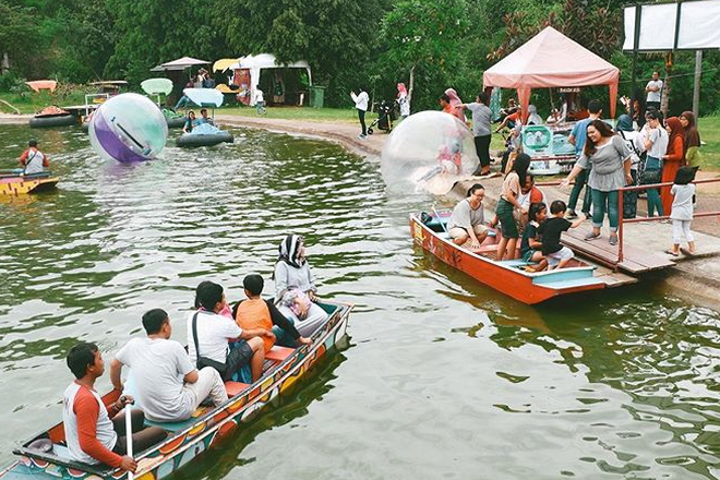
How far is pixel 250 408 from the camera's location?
8814 mm

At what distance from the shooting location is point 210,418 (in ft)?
26.6

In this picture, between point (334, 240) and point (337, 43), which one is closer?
point (334, 240)

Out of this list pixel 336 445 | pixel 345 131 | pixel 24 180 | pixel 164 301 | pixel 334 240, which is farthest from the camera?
pixel 345 131

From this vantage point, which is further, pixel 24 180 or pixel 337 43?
pixel 337 43

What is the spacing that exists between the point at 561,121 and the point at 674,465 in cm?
1604

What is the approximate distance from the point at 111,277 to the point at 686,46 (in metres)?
13.6

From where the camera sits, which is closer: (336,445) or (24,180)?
(336,445)

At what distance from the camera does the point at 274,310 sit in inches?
393

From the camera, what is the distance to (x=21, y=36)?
63.7 metres

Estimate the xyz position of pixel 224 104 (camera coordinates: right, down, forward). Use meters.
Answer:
(-9.43, -9.43, 53.47)

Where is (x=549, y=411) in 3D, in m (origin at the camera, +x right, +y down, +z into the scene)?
(2.21, 2.01, 8.97)

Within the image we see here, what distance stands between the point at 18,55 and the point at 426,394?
65358 mm

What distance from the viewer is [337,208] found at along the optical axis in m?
20.0

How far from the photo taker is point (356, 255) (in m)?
15.6

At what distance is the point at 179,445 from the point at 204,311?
1740 millimetres

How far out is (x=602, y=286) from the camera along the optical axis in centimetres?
1169

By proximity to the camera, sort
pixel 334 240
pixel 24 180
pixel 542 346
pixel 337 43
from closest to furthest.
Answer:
pixel 542 346
pixel 334 240
pixel 24 180
pixel 337 43

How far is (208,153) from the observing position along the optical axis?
30.9m

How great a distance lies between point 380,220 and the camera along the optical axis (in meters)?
18.5

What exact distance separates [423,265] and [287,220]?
4.98 m

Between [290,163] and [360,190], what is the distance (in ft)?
20.2

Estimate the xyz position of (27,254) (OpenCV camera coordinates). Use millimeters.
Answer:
(-7036, 312, 16289)
